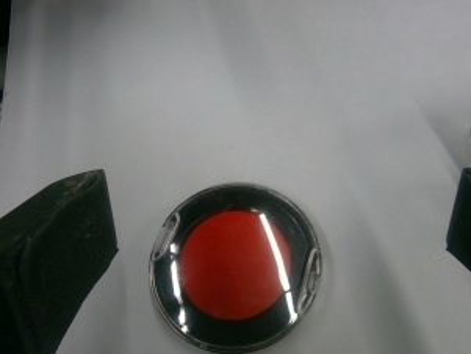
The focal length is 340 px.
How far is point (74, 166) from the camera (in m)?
0.154
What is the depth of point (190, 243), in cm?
12.4
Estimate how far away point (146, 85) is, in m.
0.177
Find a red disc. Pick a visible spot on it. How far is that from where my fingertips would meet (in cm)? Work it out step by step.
Where the fingertips would meet: at (282, 207), depth ≈ 11.2 cm
Red disc: at (235, 252), depth ≈ 12.2 cm
Forward = object depth − fingertip depth = 12.2 − 11.2 = 1.0 cm
Right of the fingertips ≈ -1.6 cm
Down from the fingertips ≈ 1.7 cm
Straight-line distance = √(forward² + right² + down²) = √(1.0² + (-1.6)² + 1.7²) = 2.5 cm
